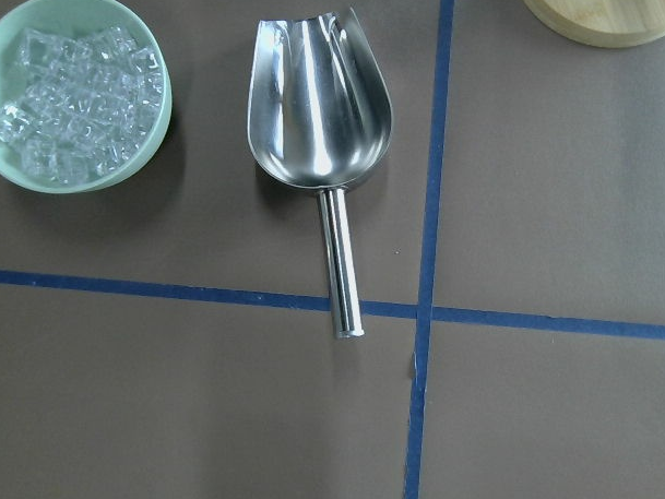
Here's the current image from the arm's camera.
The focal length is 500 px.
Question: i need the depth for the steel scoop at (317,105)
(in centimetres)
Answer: 35.1 centimetres

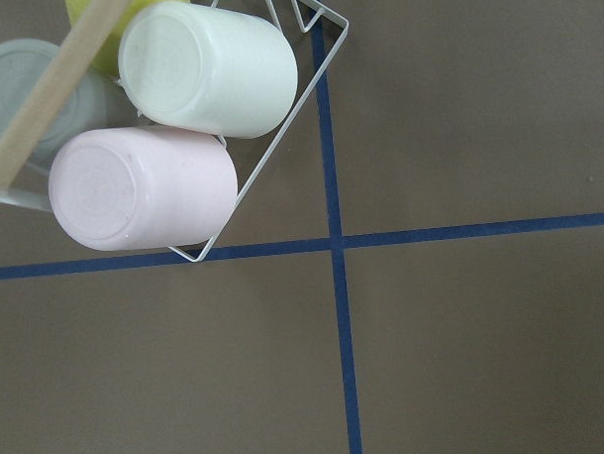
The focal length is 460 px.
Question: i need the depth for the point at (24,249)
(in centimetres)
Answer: 37.8 centimetres

